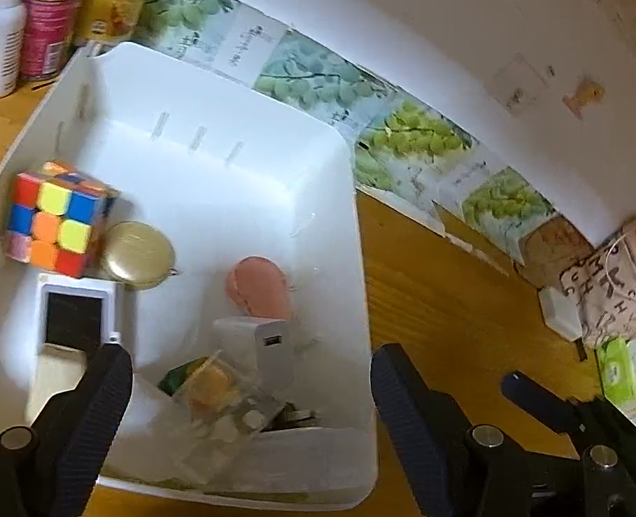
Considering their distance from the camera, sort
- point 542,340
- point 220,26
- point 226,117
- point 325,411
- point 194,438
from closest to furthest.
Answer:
point 194,438, point 325,411, point 226,117, point 220,26, point 542,340

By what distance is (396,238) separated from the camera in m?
0.495

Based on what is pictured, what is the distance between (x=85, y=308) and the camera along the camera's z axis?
0.745 ft

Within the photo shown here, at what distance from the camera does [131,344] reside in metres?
0.260

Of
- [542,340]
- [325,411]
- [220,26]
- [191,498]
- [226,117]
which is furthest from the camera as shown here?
[542,340]

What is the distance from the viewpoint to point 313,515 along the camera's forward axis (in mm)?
269

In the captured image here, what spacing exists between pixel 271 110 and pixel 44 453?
1.093ft

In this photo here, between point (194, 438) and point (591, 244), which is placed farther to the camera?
point (591, 244)

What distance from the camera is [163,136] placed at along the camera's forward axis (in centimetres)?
36.3

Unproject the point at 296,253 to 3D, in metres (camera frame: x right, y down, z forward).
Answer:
(-0.019, -0.004, 0.380)

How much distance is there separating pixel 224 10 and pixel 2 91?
259 millimetres

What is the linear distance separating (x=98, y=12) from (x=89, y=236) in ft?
0.845

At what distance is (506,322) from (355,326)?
370mm

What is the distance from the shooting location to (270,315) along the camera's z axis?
0.320 meters

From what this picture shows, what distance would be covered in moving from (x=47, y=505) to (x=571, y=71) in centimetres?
62.0

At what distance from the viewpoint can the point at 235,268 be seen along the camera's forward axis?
324mm

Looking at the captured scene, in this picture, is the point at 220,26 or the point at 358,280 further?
the point at 220,26

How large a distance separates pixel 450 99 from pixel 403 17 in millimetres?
126

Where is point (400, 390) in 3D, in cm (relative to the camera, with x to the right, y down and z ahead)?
(2.1, 3.2, 10.1)

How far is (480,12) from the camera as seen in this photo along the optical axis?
0.411 meters

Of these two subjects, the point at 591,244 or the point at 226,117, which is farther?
the point at 591,244

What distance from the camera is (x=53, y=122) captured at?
252 mm

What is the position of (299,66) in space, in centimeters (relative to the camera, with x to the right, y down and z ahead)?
(-1.6, -22.8, 47.8)
